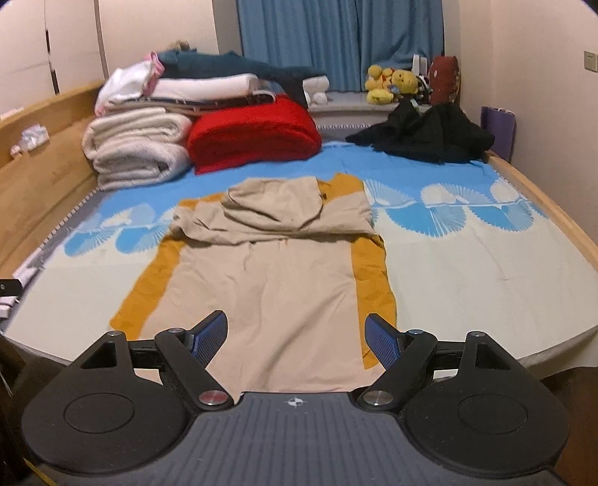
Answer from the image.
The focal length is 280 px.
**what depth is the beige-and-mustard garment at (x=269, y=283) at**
about 591 millimetres

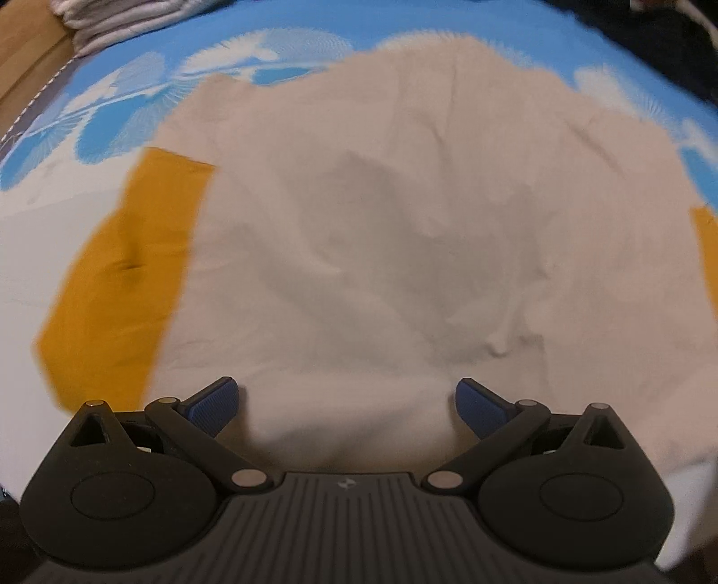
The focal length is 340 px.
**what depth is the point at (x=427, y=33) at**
about 391 millimetres

